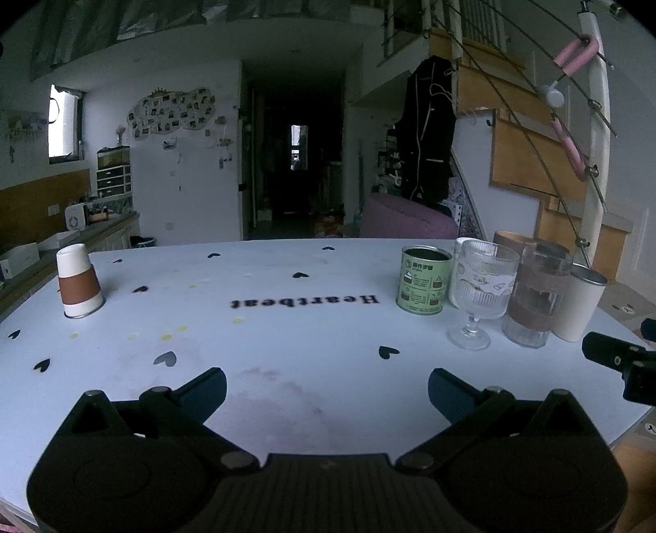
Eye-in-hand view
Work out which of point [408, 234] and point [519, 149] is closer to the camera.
point [519, 149]

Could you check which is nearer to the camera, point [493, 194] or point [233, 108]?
point [493, 194]

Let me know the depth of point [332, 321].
about 394 millimetres

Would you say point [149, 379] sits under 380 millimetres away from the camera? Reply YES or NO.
YES

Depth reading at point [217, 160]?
about 2512 millimetres

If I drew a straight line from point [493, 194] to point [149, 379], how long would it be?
about 960 millimetres

